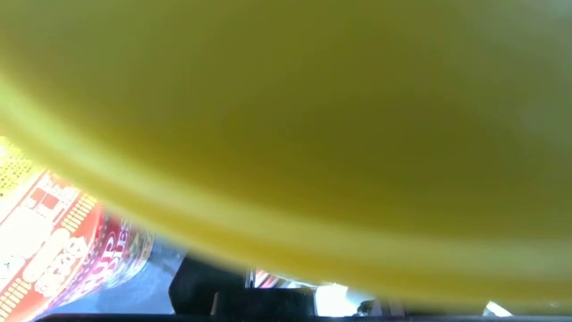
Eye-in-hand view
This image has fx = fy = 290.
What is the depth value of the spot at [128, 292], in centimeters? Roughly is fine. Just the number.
19
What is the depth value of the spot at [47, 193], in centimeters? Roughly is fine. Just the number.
13
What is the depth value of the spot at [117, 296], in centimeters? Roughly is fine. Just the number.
19
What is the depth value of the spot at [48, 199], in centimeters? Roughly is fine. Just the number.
13
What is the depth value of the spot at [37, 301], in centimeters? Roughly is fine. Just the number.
12
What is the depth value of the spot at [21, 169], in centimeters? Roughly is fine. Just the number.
13
